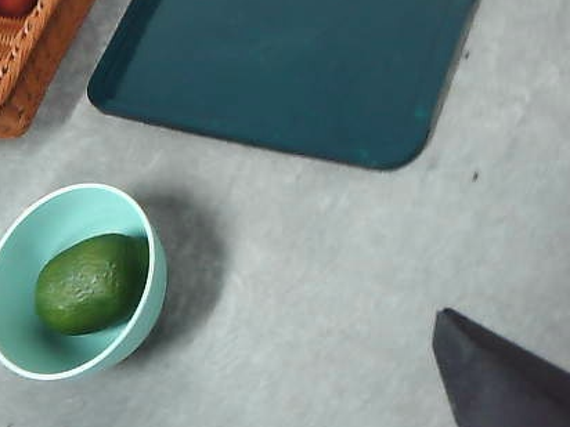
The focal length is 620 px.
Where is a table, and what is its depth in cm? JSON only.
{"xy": [332, 293], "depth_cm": 35.8}
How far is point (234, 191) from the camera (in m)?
0.414
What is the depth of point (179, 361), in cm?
37.9
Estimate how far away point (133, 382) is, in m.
0.386
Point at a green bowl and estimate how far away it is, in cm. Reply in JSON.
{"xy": [6, 321], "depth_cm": 38.2}
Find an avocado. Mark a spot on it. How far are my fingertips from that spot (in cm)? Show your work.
Where the fingertips would meet: pixel (209, 330), depth ≈ 12.3 cm
Avocado: pixel (90, 283), depth ≈ 36.9 cm
Forward = object depth − fingertip depth = 36.9 − 12.3 = 24.6 cm
Right of the fingertips ≈ -6.8 cm
Down from the fingertips ≈ 3.2 cm
Straight-line distance = √(forward² + right² + down²) = √(24.6² + (-6.8)² + 3.2²) = 25.7 cm
